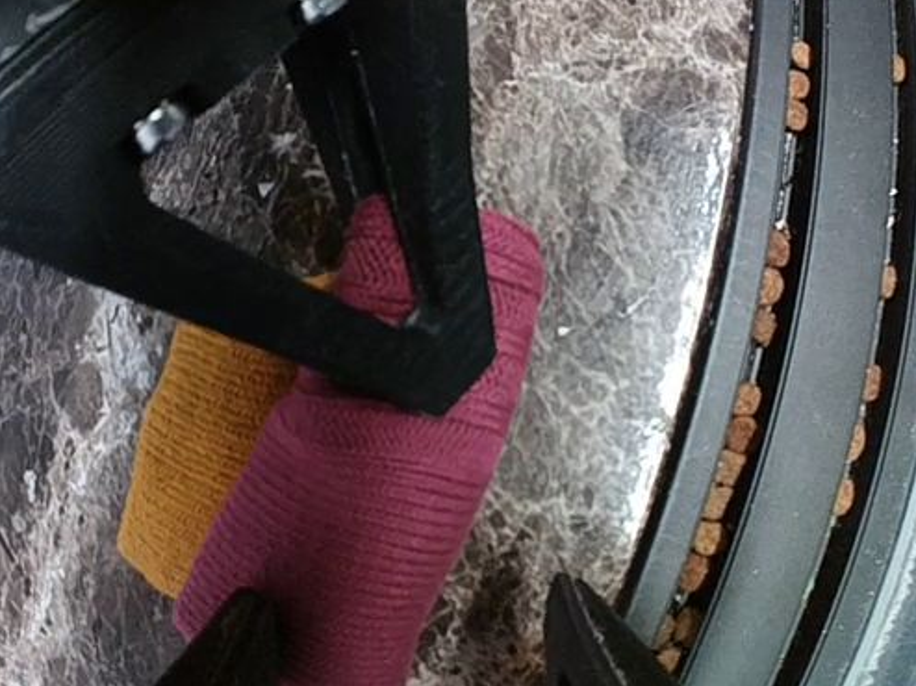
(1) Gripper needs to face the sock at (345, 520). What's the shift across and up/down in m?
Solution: Left: 0.010 m, up: 0.013 m.
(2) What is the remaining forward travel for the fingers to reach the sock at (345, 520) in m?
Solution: 0.007 m.
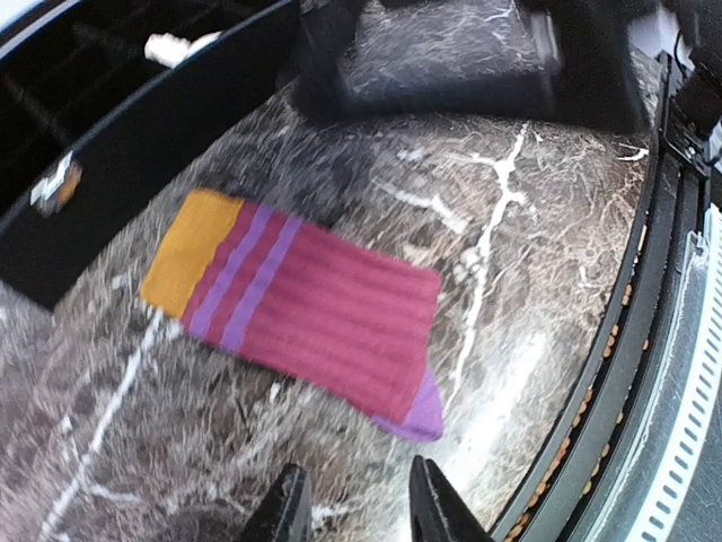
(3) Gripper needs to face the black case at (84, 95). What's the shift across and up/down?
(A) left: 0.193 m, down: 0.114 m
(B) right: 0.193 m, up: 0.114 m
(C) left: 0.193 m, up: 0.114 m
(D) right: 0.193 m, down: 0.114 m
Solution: C
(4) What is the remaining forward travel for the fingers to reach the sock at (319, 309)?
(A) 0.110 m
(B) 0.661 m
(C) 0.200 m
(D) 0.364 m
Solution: A
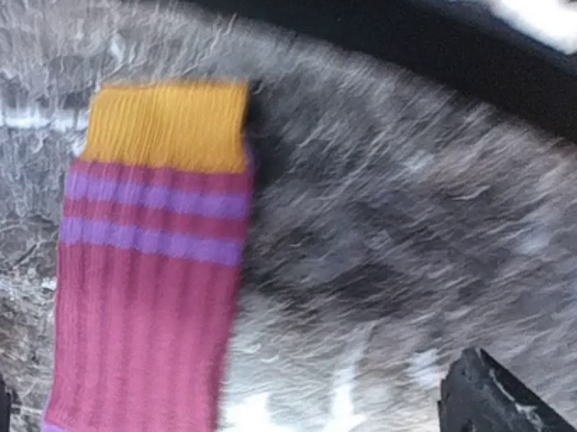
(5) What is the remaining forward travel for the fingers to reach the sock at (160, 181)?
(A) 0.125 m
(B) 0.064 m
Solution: A
